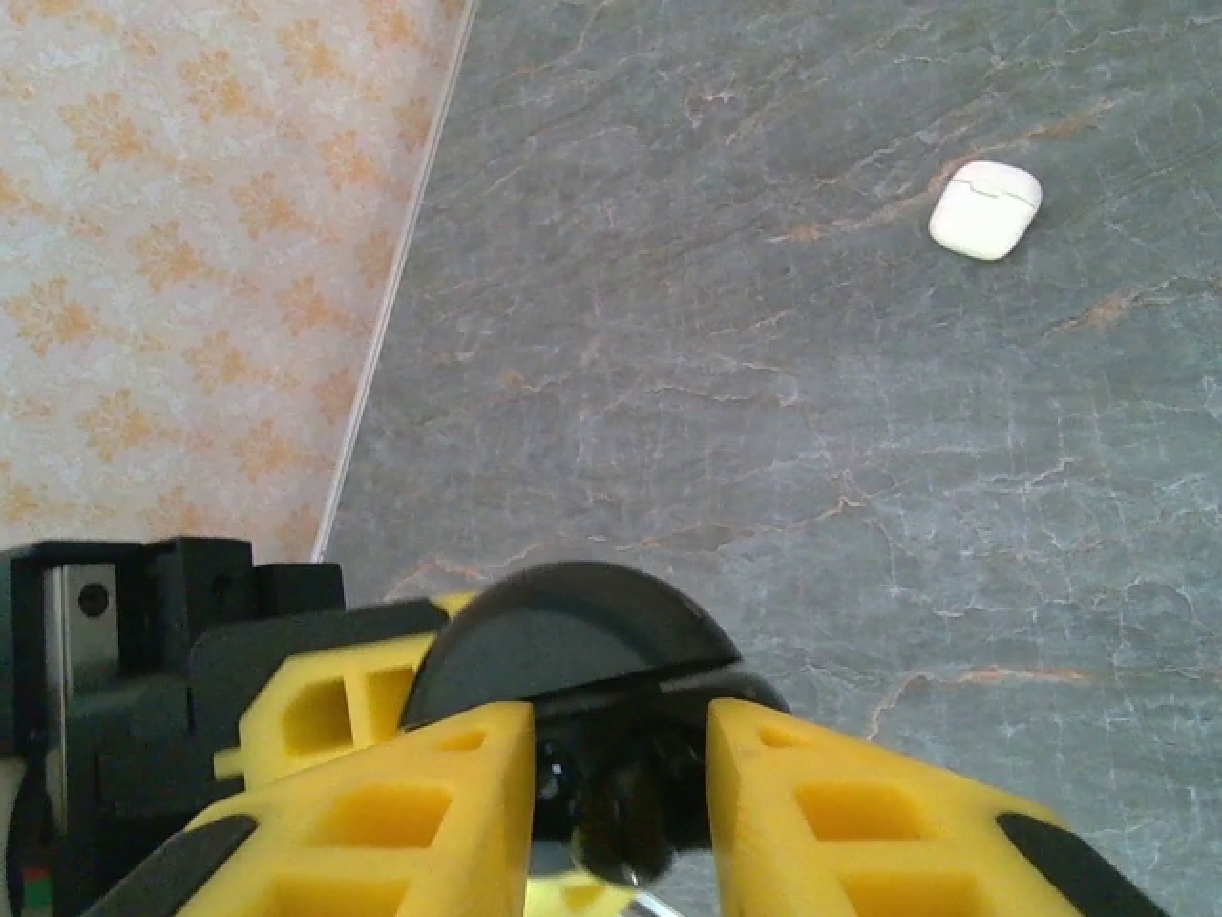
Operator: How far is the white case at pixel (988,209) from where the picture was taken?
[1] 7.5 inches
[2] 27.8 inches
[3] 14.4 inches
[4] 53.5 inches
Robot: 3
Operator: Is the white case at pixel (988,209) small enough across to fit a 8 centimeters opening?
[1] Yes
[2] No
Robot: 1
